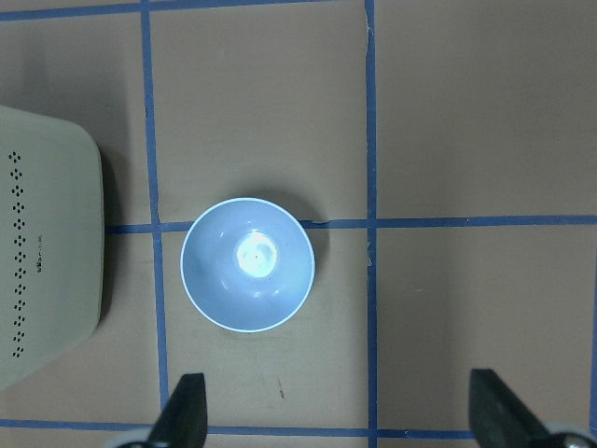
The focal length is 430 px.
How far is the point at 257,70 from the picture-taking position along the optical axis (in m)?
0.461

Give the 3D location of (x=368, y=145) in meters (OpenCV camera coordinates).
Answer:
(0.072, -0.086, 0.459)

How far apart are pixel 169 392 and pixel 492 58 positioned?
19.99 inches

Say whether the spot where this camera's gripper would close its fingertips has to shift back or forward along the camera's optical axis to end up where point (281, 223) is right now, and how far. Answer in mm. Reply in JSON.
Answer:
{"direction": "forward", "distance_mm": 292}

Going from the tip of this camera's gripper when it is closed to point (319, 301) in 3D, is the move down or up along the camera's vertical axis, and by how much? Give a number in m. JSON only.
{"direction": "down", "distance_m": 0.026}

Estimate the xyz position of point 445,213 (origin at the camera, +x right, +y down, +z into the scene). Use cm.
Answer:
(15.3, -1.3, 45.9)

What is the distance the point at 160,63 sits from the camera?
468mm

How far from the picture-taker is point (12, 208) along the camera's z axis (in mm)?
340

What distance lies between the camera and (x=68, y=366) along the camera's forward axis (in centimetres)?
50.8

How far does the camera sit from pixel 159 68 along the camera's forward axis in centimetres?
46.8

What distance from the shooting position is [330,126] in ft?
1.511

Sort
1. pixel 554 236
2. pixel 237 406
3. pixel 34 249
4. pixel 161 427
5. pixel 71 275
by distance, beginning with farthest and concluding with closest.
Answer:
pixel 237 406 > pixel 554 236 > pixel 71 275 > pixel 34 249 > pixel 161 427

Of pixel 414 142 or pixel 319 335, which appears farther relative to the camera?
pixel 319 335

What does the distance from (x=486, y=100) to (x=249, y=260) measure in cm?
30.1

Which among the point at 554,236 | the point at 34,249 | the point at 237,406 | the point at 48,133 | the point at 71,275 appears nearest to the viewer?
the point at 34,249

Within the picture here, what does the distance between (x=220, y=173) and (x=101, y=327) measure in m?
0.228

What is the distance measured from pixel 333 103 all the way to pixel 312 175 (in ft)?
0.262

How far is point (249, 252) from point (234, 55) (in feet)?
0.695

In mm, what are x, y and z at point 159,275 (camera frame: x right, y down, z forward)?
(-162, 57, 493)

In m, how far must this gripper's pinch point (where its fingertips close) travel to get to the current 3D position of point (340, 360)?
0.338

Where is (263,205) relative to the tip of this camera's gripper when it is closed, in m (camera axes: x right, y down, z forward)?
(-0.050, -0.078, 0.273)

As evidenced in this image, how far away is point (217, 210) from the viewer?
0.433 m

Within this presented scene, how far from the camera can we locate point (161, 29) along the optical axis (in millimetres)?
464

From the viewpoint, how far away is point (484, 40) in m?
0.440

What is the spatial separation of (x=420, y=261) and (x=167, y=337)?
0.977ft

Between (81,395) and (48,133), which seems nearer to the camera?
(48,133)

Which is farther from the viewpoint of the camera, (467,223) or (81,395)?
(81,395)
